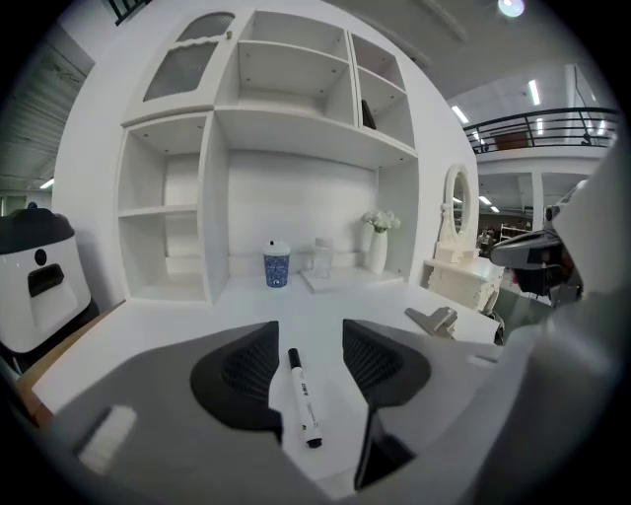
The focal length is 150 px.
the point at column 193, row 299 depth (inches):
12.8
the point at column 261, row 221 depth (inches):
22.3
the point at column 391, row 157 depth (inches):
19.4
the point at column 337, row 377 depth (inches):
6.9
